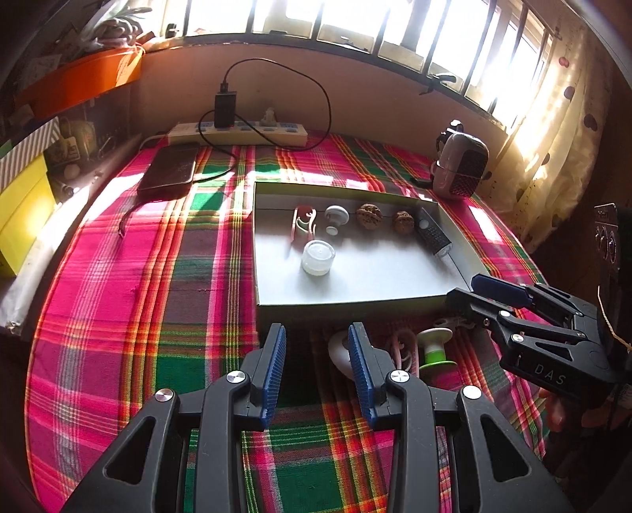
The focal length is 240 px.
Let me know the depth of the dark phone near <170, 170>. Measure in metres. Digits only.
0.265
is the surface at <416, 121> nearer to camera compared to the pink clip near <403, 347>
No.
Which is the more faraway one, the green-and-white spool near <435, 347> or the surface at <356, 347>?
green-and-white spool near <435, 347>
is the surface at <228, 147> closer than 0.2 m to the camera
No.
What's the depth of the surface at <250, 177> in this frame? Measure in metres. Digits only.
0.300
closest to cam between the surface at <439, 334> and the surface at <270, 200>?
surface at <439, 334>
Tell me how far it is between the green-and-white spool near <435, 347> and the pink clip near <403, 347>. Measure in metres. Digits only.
0.026
